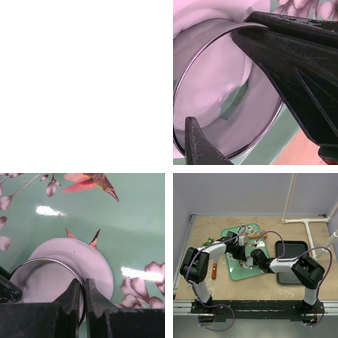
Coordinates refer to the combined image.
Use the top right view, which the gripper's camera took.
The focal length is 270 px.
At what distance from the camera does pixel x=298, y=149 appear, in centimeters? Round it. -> 30 cm
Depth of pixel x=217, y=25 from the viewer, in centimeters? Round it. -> 16 cm
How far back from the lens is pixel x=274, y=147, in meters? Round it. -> 0.26 m
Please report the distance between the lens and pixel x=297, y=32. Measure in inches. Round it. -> 6 in
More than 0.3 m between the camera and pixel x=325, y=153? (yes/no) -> no
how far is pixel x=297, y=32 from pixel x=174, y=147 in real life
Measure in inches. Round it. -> 4 in
